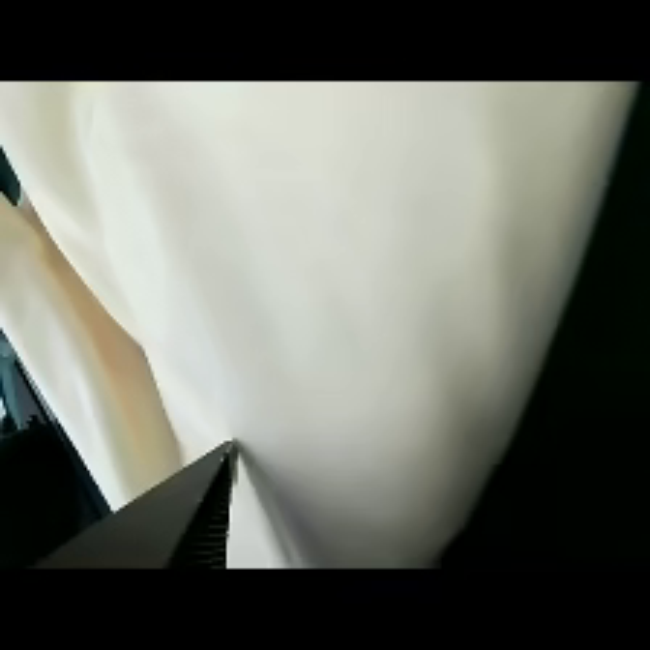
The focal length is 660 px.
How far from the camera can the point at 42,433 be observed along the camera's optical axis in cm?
64.1

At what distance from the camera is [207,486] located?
136 millimetres

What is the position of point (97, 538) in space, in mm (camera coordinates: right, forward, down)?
(-31, 112, 30)

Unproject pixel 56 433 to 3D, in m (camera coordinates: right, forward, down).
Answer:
(-0.214, 0.632, 0.069)

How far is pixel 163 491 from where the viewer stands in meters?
0.133

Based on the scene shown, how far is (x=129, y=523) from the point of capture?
0.387ft

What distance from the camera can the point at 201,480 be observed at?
0.457 feet

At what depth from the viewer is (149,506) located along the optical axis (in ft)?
0.412

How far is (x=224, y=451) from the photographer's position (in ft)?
0.516

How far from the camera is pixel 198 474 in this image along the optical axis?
5.60 inches

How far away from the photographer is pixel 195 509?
127 millimetres
